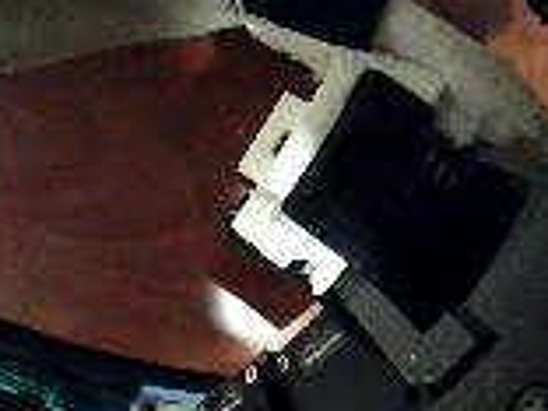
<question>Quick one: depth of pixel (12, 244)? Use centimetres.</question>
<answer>7.4 cm, roughly.</answer>
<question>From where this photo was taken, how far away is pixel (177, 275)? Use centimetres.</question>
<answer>9.1 cm, roughly.</answer>
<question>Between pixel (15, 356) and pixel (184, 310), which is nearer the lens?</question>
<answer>Pixel (184, 310), I think.</answer>
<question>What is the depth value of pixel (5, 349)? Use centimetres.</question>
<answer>I'd say 15.7 cm.</answer>
